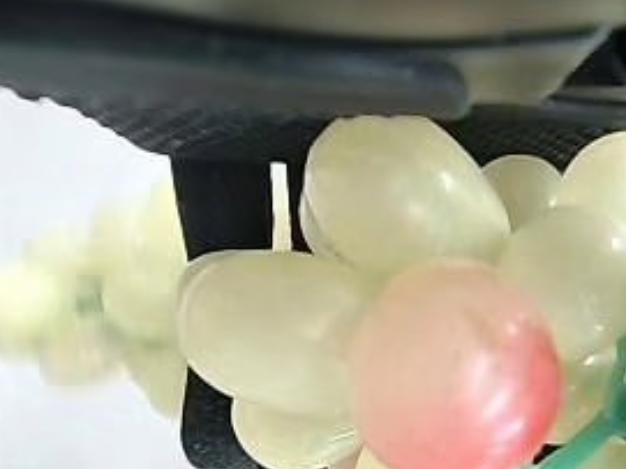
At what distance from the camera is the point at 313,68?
2.35 inches

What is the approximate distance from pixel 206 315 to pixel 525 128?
0.157ft

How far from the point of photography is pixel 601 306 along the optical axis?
3.07 inches

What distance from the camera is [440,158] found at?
85mm

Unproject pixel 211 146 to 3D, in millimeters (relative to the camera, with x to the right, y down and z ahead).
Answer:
(-13, -11, 97)

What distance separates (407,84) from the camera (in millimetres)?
61

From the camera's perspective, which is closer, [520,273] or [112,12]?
[112,12]

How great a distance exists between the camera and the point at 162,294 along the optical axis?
183mm

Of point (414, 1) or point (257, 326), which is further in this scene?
point (257, 326)

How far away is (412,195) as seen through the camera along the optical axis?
8.2cm

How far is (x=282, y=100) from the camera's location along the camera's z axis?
6.5 cm

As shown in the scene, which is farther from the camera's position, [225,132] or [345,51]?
[225,132]

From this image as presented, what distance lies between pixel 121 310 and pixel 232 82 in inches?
5.41

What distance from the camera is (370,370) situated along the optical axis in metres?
0.071

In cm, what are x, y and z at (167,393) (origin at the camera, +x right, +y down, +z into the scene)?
(-3.8, 4.2, 18.7)

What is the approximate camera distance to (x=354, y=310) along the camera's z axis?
3.09 inches

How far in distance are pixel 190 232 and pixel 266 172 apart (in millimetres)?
18

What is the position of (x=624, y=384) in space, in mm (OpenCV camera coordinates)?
(36, 17, 76)

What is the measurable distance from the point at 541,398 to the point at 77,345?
0.156 meters

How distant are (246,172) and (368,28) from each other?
0.221 feet
